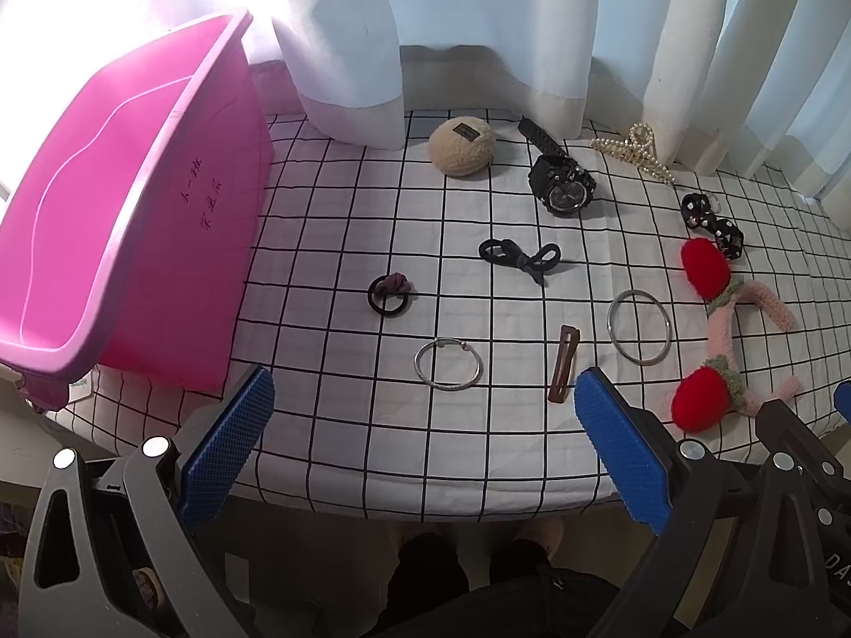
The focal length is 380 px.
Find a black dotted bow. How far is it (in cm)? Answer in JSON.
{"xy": [501, 253], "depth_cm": 35.1}
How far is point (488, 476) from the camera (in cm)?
25.9
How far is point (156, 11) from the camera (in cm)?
25.8
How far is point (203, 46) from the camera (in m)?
0.301
